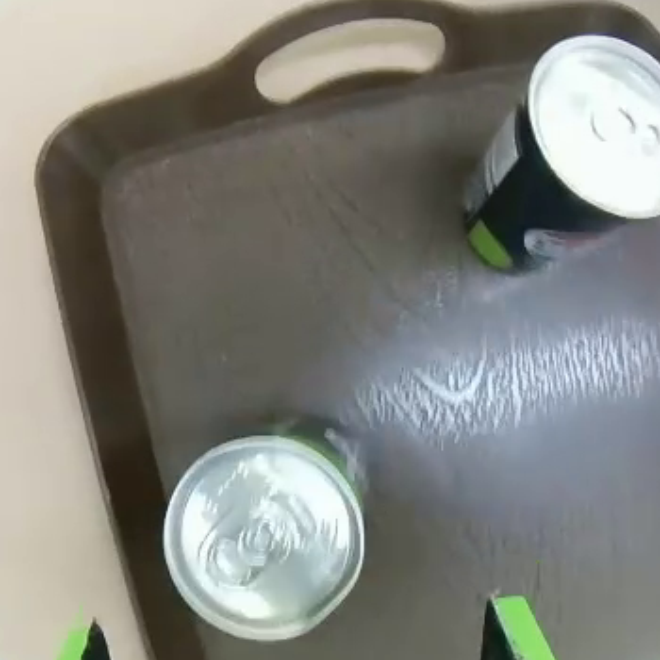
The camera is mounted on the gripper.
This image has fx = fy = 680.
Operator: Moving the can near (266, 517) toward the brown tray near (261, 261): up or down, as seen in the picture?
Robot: up
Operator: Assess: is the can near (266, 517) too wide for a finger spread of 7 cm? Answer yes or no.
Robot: No.
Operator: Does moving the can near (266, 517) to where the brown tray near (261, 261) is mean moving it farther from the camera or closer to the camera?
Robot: farther
